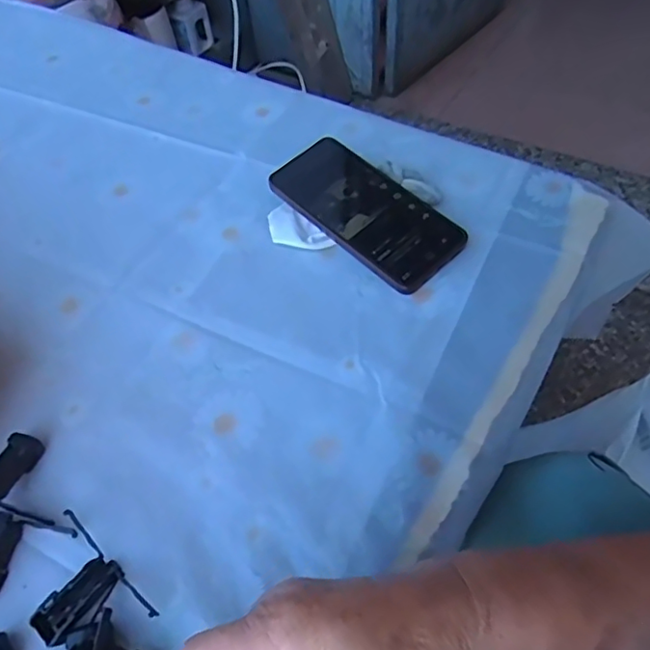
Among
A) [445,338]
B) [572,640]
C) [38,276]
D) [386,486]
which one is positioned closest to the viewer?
[572,640]

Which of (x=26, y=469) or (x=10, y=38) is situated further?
(x=10, y=38)

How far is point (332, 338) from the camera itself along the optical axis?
0.41 meters

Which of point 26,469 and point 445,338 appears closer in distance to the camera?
point 26,469

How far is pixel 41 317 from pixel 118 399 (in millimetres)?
108

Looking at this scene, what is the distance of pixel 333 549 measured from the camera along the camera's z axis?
12.93 inches

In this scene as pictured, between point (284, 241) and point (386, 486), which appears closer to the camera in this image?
point (386, 486)

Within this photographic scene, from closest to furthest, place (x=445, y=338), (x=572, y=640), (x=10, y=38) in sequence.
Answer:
(x=572, y=640) < (x=445, y=338) < (x=10, y=38)

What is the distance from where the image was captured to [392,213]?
0.47 metres

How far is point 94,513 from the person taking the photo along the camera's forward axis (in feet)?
1.14

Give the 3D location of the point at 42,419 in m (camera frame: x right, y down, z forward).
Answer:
(-0.192, 0.064, 0.389)

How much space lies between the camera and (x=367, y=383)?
0.39 m

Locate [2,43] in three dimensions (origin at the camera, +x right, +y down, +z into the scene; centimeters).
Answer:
(-39.4, -34.3, 69.8)

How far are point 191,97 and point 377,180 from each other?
26.0 cm

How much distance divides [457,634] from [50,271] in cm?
41.1

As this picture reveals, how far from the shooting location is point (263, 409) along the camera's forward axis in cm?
38.6

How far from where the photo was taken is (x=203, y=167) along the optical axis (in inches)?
21.56

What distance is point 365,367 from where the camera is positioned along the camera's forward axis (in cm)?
39.6

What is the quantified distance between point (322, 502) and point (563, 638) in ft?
0.48

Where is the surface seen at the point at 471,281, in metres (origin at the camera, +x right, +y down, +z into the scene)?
(0.112, -0.034, 0.440)

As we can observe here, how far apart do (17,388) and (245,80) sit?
407 millimetres

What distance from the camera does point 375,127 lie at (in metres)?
0.56

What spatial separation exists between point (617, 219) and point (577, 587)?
343mm
